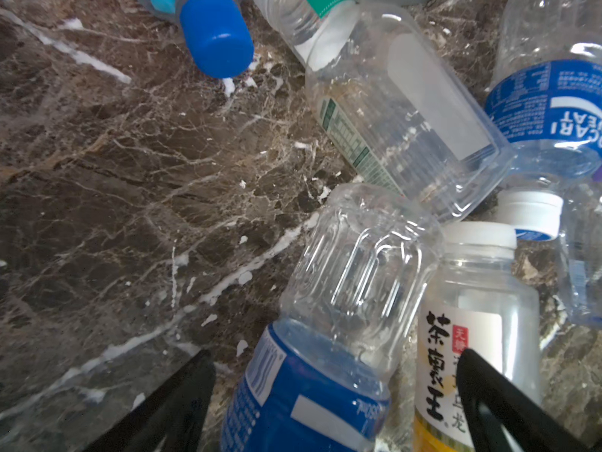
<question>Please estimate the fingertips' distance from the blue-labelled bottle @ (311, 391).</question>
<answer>approximately 1.0 centimeters</answer>
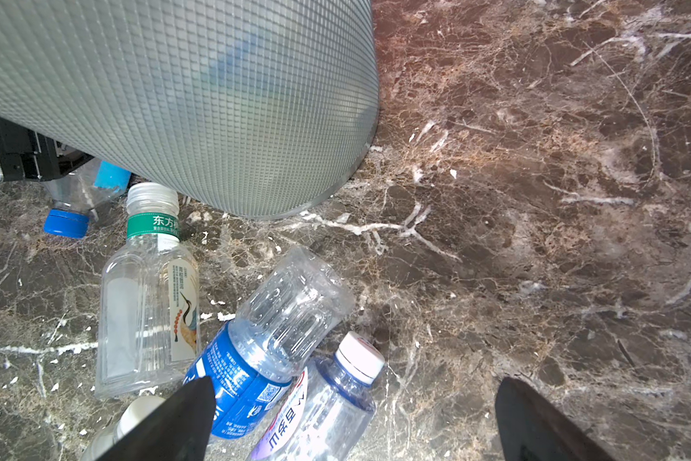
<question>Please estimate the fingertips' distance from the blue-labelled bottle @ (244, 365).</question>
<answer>approximately 12.3 centimeters</answer>
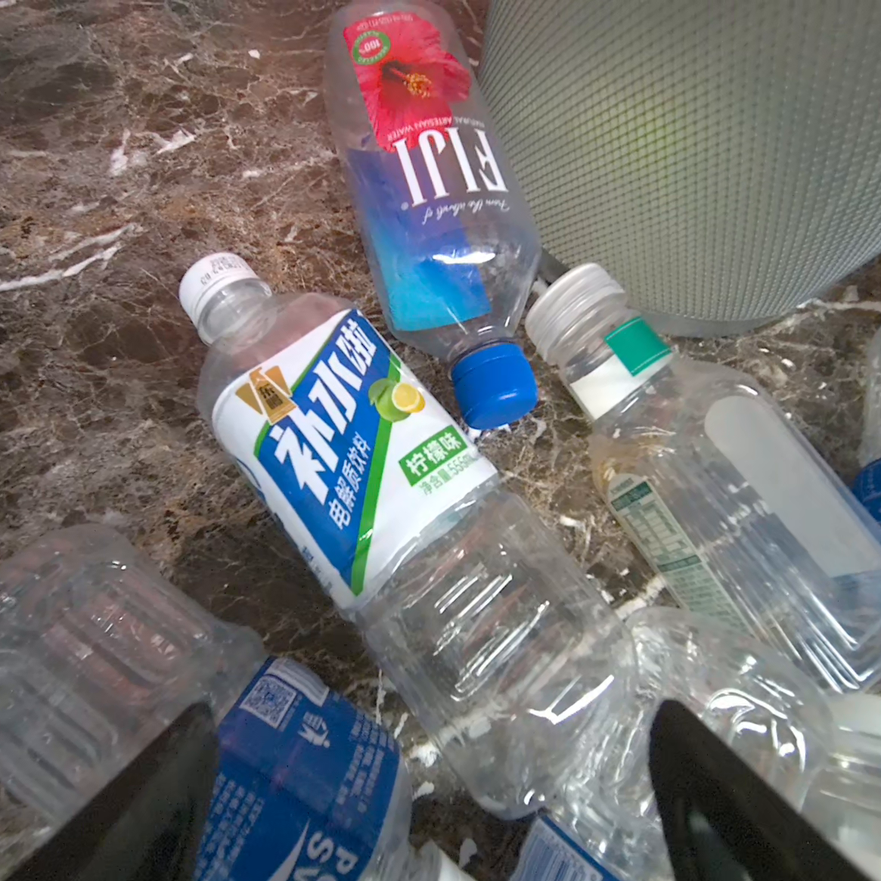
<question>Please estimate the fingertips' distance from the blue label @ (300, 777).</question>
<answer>approximately 5.2 centimeters</answer>
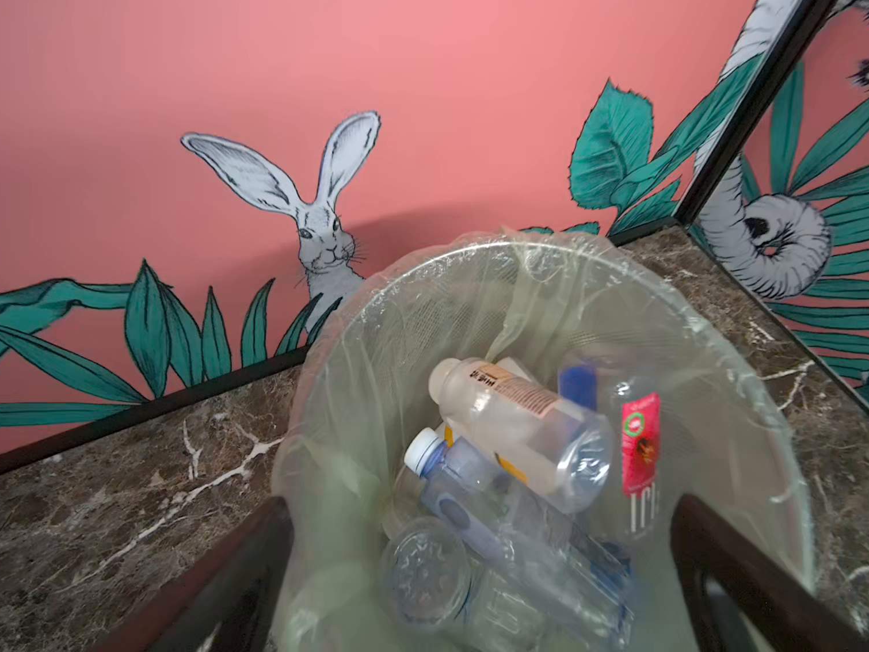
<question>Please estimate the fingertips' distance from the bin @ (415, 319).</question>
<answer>approximately 19.3 centimeters</answer>
